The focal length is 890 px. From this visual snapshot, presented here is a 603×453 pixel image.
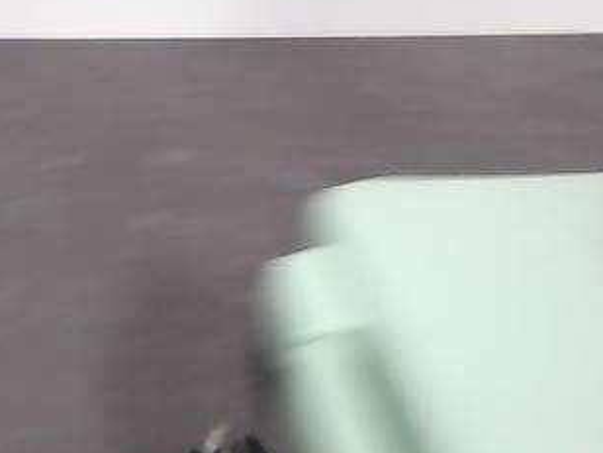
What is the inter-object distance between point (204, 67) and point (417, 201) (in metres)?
0.34

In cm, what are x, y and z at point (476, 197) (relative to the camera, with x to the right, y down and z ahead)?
(7.0, -1.2, 36.5)

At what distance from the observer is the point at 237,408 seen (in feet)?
1.22

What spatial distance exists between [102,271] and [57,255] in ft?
0.09

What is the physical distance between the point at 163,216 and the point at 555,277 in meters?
0.24

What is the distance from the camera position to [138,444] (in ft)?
1.15

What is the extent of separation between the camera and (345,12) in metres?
0.74

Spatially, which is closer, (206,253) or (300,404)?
(300,404)

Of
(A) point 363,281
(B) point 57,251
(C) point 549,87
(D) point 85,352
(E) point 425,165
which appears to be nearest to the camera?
(A) point 363,281

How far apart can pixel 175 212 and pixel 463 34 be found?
372 mm

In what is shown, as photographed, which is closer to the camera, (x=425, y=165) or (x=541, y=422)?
(x=541, y=422)

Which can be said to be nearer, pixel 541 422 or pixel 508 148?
pixel 541 422

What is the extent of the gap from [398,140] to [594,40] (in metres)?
0.27

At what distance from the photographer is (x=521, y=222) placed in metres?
0.35

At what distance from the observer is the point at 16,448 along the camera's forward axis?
34.1 centimetres

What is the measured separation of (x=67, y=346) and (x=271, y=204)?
161mm

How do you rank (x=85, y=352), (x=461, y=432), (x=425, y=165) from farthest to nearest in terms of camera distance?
(x=425, y=165) > (x=85, y=352) > (x=461, y=432)

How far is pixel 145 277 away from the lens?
17.38 inches

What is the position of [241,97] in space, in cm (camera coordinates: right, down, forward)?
(-4.2, -9.1, 62.5)

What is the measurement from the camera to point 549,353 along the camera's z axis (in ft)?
0.93

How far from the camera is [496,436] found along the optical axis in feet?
0.82

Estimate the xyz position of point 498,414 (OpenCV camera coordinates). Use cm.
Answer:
(5.6, 5.4, 25.9)

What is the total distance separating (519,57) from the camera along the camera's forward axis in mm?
721
